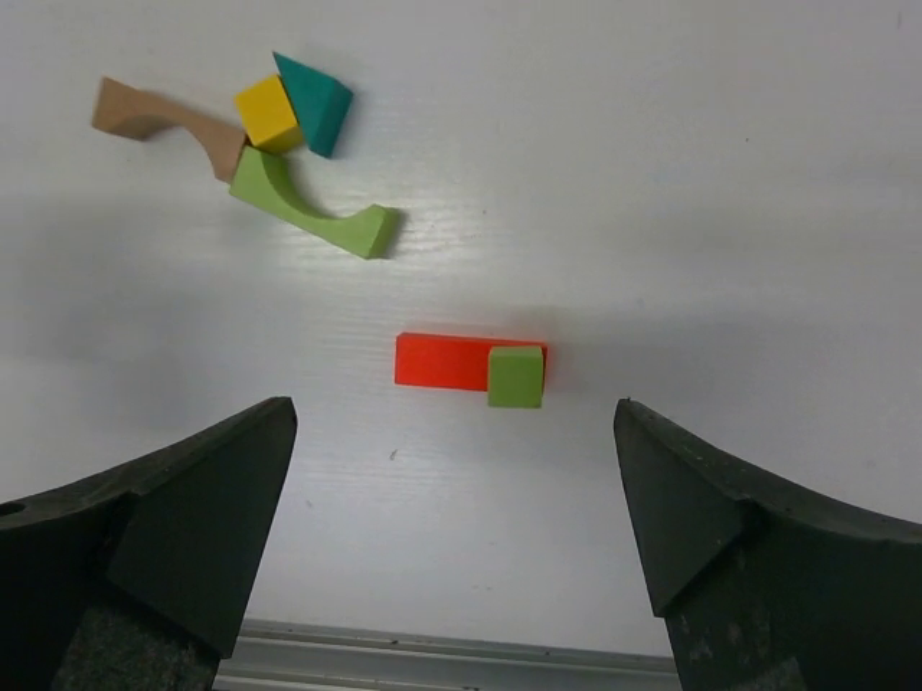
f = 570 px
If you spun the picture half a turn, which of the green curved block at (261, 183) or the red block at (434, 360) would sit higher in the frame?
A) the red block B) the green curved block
A
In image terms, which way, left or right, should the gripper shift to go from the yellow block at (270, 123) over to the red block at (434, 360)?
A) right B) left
A
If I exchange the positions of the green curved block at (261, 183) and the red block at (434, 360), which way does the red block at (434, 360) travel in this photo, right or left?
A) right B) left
B
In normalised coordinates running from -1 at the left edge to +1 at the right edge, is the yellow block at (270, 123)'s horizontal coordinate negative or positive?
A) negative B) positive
A
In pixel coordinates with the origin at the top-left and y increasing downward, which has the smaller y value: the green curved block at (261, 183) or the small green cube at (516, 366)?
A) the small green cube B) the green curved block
B
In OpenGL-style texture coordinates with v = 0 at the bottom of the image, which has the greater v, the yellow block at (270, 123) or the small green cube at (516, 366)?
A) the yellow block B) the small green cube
A
